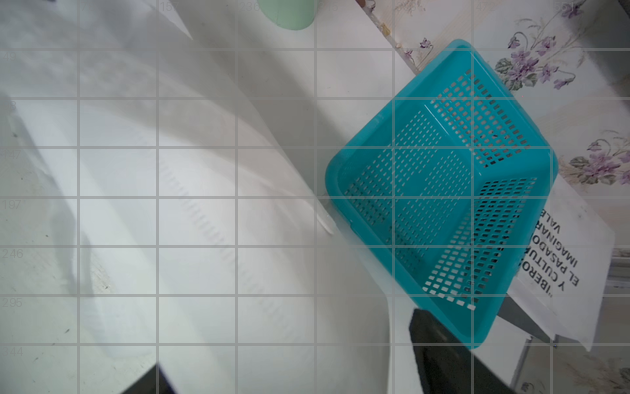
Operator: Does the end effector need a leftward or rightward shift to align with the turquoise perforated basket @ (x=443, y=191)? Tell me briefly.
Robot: Right for the turquoise perforated basket @ (x=443, y=191).
